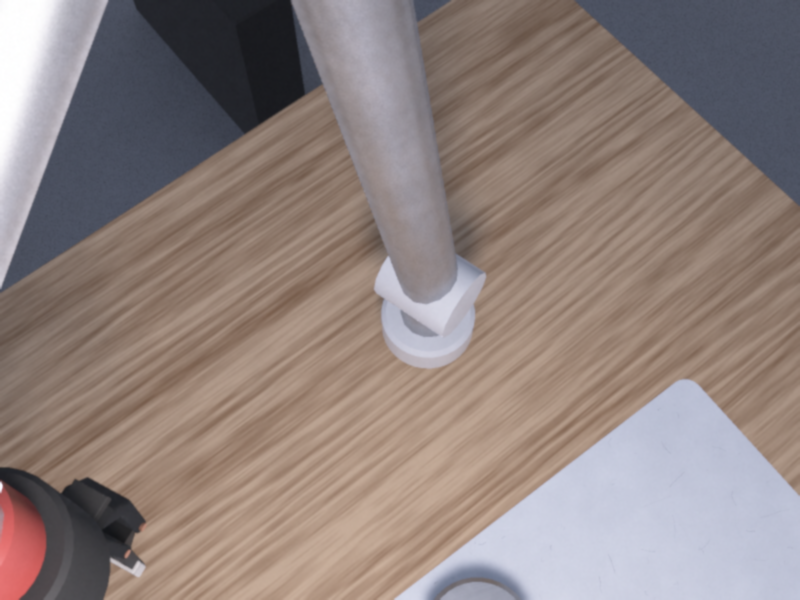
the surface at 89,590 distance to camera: 42 centimetres
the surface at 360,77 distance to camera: 41 centimetres
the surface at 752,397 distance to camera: 84 centimetres
